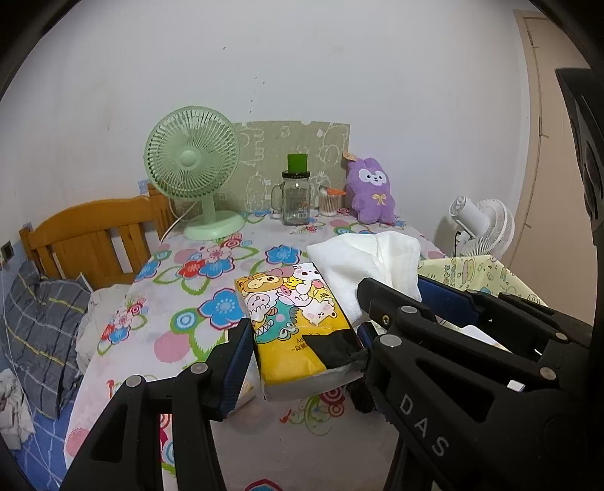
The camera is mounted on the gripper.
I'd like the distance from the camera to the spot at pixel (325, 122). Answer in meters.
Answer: I'd say 0.604 m.
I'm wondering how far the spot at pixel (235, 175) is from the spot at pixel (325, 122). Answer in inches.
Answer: That's roughly 12.5 in.
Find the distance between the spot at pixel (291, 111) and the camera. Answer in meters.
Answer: 0.571 m or so.
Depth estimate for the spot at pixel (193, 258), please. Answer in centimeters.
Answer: 46.0 cm.
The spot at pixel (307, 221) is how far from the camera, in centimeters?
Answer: About 61.4 cm from the camera.
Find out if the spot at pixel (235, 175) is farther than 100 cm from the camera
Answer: No
